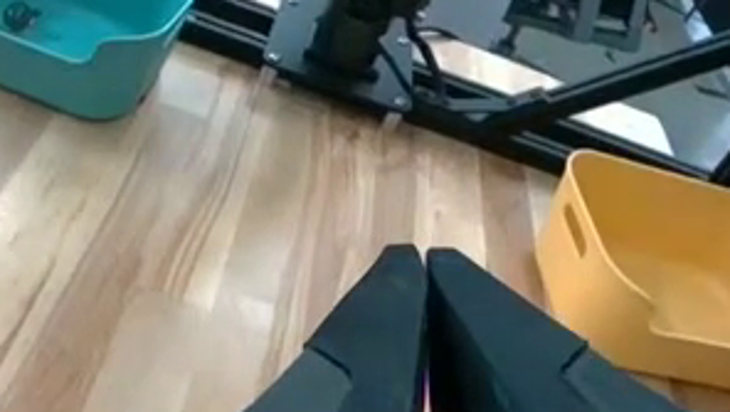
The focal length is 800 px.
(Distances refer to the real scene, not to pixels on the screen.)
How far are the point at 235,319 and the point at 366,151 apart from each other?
21.2 cm

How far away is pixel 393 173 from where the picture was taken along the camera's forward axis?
0.615 meters

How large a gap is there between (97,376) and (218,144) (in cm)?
21.0

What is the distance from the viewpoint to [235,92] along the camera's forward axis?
2.020ft

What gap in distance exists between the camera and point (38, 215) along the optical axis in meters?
0.456

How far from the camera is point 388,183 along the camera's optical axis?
60.4 centimetres

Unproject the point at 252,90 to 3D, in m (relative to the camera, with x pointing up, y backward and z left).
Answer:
(0.092, -0.627, 0.089)

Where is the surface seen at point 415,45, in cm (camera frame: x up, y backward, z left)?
(14.2, -69.7, -4.4)

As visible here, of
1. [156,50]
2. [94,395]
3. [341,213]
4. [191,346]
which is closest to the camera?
[94,395]

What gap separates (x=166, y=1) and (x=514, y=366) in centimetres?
56.1

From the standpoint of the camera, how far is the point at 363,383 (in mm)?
68

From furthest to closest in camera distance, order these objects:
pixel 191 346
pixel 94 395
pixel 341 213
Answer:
pixel 341 213 > pixel 191 346 > pixel 94 395

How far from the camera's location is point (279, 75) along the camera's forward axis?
25.34 inches

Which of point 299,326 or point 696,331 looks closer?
point 299,326

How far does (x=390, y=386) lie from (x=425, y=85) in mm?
644

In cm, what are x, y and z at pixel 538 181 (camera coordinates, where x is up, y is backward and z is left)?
(2.2, -68.4, -14.8)

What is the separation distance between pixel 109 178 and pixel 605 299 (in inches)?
12.58

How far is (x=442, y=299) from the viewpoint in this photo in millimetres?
87

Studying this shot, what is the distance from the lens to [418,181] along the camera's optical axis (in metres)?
0.618

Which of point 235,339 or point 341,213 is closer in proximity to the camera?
point 235,339

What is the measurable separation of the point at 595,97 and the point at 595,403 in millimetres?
628

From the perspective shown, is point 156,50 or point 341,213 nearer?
point 156,50

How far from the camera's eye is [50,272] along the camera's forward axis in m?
0.431
